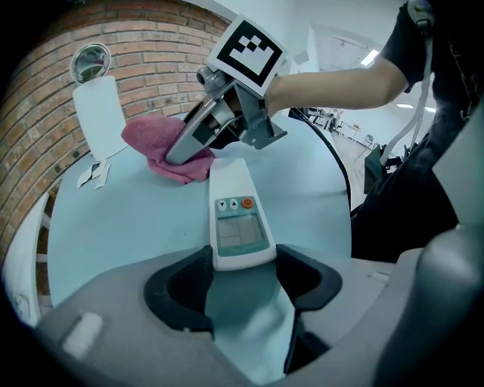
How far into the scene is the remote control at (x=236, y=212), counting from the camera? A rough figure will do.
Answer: 11 cm.
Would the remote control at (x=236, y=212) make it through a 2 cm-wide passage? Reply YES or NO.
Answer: NO.
